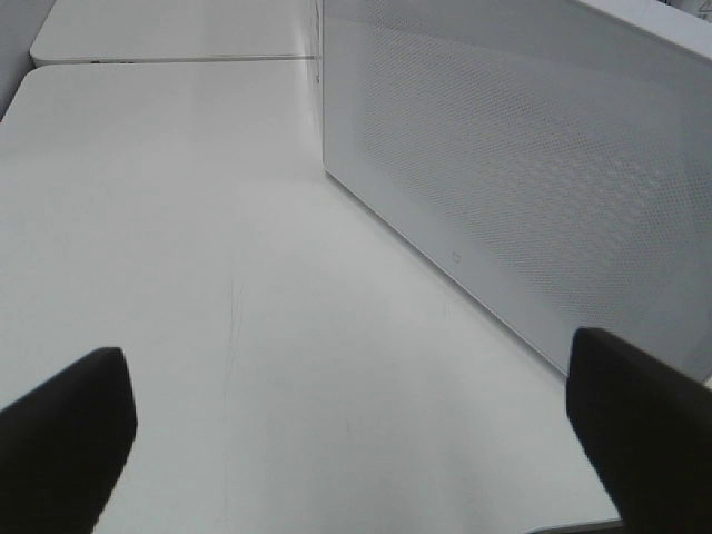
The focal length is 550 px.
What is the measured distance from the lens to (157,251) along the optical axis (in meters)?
0.47

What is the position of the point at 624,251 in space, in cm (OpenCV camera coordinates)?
(15.0, 0.5, 30.7)

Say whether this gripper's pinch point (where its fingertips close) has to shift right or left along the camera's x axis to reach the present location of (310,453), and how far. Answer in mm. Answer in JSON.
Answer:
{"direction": "left", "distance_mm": 28}

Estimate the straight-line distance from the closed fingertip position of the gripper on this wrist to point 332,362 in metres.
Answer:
0.29

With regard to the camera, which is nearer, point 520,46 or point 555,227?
point 520,46

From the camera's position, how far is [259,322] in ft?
1.40

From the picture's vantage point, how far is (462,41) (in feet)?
1.08

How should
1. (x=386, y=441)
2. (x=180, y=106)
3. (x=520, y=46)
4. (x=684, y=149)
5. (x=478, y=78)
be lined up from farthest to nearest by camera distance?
(x=180, y=106) → (x=386, y=441) → (x=478, y=78) → (x=520, y=46) → (x=684, y=149)

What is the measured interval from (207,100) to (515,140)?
410 millimetres

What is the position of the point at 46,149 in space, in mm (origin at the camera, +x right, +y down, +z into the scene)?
(-313, -95, 564)

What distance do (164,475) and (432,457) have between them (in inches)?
6.70

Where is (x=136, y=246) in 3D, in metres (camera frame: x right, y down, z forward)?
(-0.189, 0.003, 0.478)

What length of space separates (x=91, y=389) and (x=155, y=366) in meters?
0.32

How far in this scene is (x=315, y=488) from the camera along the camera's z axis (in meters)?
0.34

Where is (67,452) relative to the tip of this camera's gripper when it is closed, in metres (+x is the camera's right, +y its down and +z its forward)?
(-0.049, 0.004, -0.026)

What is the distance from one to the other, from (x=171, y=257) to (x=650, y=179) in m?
0.36

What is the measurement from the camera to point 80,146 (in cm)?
57.0

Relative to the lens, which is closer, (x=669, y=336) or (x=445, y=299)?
(x=669, y=336)

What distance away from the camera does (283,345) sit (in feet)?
1.35

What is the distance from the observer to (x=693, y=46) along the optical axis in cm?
23.6

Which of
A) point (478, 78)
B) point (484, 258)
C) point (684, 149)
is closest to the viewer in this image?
point (684, 149)

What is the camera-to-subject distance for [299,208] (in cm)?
51.4

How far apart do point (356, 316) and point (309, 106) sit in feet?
0.96

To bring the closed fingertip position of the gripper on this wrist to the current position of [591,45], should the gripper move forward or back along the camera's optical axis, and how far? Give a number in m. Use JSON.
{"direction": "forward", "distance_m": 0.147}

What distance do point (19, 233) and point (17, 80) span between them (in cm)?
27.5

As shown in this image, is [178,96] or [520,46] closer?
[520,46]

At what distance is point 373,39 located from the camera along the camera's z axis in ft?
1.29
